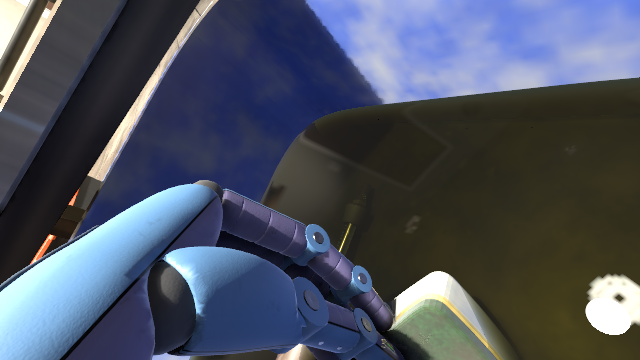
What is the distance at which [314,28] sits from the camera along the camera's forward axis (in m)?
0.23

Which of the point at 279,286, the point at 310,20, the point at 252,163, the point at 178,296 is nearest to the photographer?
the point at 178,296

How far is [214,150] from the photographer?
305mm

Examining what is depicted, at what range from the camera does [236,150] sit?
316 mm

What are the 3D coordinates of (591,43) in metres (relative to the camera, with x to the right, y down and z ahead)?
(0.123, -0.062, 0.146)

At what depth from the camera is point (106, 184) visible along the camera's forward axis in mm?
261

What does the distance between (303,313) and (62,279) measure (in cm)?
7.1

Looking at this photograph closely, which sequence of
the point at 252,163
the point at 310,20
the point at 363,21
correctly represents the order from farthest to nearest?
the point at 252,163 → the point at 310,20 → the point at 363,21

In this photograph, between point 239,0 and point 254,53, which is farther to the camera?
point 254,53

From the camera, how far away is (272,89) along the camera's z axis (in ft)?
1.00

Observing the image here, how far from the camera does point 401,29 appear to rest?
19.0cm

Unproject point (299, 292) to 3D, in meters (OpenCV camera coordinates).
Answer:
(-0.008, 0.042, 0.119)

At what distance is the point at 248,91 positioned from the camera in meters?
0.31

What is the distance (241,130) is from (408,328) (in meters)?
0.24

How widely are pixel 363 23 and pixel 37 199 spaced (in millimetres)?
318

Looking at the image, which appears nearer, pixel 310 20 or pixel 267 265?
pixel 267 265

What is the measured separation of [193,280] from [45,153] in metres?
0.28

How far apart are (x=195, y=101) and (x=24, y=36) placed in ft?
0.39

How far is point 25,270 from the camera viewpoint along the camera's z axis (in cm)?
7.2

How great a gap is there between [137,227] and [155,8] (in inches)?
9.22

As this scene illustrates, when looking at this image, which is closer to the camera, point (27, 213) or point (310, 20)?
point (310, 20)

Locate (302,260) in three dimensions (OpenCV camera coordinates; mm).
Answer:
(-9, 40, 159)

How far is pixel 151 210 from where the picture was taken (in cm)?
9.6
